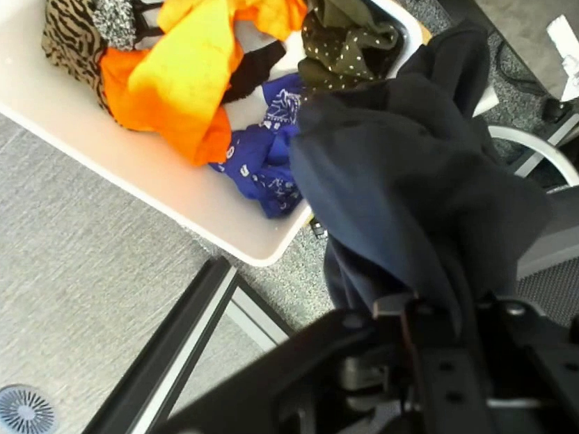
### Depth estimate for the clothing at 415,167, please. (Unit: cm) Digits only.
13.2

### Okay, point 363,51 versus point 424,163: which one's closer to the camera?
point 424,163

### Tell me the distance between the camera and point 312,263. (Unit: cm) Digits only.
154.5

### Is distance camera to point 292,258 smaller than 100 cm? (Y/N)
N

### I'd like the distance from the camera to point 131,258. (Unit: cm) Digits only.
161.8

### Is point 196,1 at less than 34 cm from the camera? (Y/N)
N

### how far is it point 363,51 to the clothing at 415,167
(Unit: cm) Digits only.
43.7

### What distance separates point 312,263 from point 292,258 in cm? Digits only.
6.1

